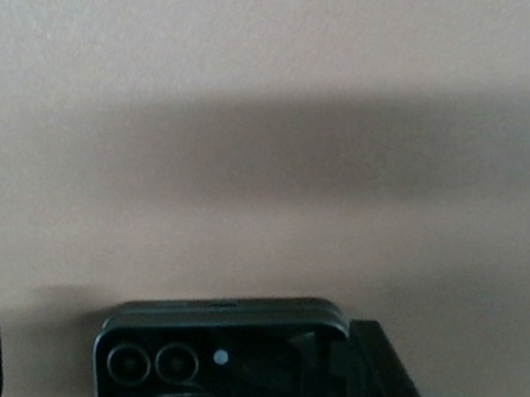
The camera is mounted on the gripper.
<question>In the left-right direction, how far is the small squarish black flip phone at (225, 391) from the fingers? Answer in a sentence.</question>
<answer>To be in line with the small squarish black flip phone at (225, 391), the fingertips should slide 0.5 inches to the right.</answer>
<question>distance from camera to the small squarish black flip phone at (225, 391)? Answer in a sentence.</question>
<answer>The camera is separated from the small squarish black flip phone at (225, 391) by 6.5 inches.</answer>
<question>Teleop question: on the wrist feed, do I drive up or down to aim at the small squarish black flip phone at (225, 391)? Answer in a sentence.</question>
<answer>To aim directly at the small squarish black flip phone at (225, 391), the end effector must shift, in its own camera frame, down.</answer>
